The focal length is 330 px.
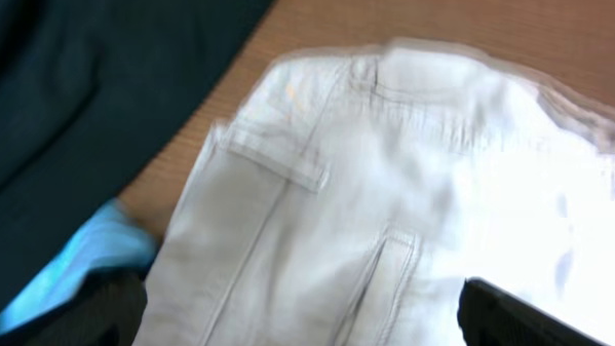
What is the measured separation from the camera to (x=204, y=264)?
18.5 cm

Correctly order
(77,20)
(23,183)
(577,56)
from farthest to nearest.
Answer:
1. (577,56)
2. (77,20)
3. (23,183)

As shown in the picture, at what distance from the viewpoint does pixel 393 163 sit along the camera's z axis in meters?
0.20

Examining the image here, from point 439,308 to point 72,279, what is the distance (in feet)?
0.63

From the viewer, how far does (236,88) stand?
8.09 inches

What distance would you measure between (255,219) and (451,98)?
142 millimetres

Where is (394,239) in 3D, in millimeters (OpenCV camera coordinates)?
(50, 38, 191)

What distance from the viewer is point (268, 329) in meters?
0.18

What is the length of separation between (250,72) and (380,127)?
88 millimetres

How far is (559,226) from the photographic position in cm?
20.0

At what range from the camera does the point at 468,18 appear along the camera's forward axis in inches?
8.86

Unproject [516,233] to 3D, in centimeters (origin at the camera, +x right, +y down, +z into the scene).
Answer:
(12.4, 3.6, 19.8)

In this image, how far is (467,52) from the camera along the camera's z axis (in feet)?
0.72

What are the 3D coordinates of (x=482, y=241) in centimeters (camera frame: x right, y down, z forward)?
(10.2, 4.0, 19.6)

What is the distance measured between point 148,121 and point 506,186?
21.6cm

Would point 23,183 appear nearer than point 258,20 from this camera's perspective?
Yes

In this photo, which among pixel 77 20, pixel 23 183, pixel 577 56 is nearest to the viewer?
pixel 23 183

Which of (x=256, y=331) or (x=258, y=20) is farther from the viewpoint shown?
(x=258, y=20)

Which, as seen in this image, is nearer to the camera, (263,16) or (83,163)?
(83,163)

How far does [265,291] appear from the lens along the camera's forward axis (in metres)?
0.18

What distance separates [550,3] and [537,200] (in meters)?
0.14

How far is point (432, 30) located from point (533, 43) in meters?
0.07

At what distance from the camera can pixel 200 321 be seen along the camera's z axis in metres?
0.18
